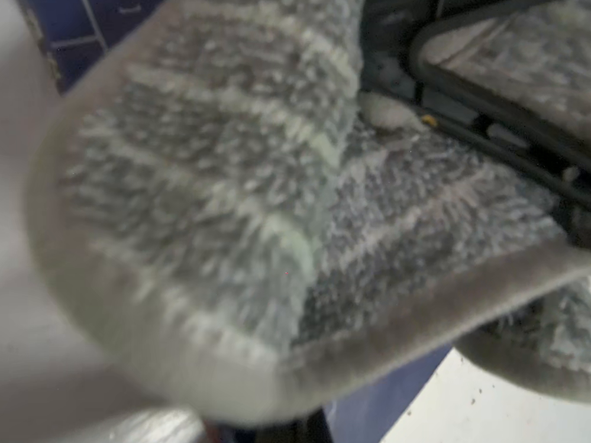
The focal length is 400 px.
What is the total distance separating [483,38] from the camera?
6.4cm

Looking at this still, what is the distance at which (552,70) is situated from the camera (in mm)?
64

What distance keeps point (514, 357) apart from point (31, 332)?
0.095 metres

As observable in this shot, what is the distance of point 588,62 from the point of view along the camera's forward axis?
6.3cm

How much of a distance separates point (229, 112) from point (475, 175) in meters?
0.046

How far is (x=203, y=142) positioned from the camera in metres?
0.044

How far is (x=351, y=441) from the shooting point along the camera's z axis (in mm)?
124

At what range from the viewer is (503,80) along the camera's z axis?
0.216ft

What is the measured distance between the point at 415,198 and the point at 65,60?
0.073 metres

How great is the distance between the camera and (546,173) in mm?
69

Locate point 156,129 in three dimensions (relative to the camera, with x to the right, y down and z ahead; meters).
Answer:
(-0.016, -0.010, 0.045)

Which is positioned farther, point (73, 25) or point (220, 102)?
point (73, 25)

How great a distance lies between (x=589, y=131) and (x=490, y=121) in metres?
0.016

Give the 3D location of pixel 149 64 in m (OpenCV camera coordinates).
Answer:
(-0.018, -0.018, 0.047)

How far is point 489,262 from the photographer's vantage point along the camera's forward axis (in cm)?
6.4

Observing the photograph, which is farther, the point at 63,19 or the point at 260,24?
the point at 63,19

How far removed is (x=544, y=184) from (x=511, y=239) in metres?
0.013

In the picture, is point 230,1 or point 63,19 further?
point 63,19

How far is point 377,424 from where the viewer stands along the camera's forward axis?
0.135m

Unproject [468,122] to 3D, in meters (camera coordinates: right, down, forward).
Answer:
(0.030, -0.016, 0.069)

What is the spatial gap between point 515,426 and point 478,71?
0.621 ft
